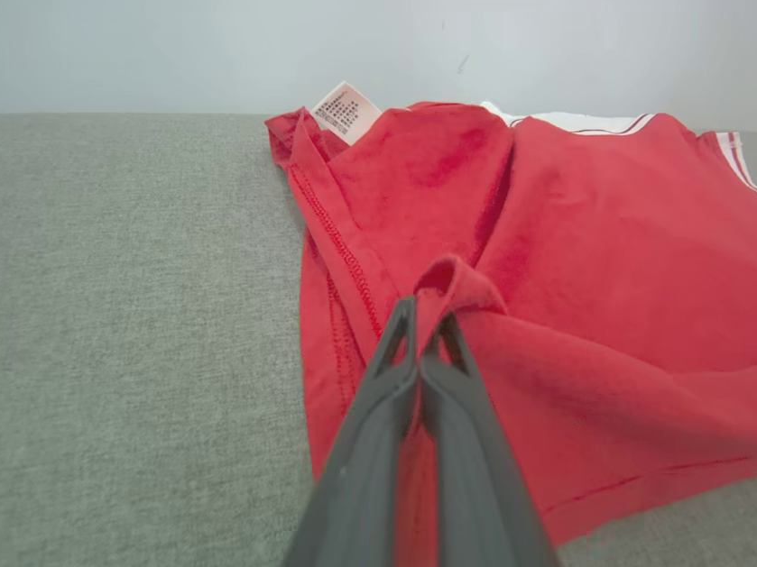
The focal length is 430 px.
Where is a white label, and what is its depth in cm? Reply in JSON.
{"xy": [346, 113], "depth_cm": 23.8}
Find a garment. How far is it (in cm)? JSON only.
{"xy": [707, 335], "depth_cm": 22.1}
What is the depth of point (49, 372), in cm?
14.4
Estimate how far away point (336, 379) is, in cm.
15.8
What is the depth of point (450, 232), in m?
0.230
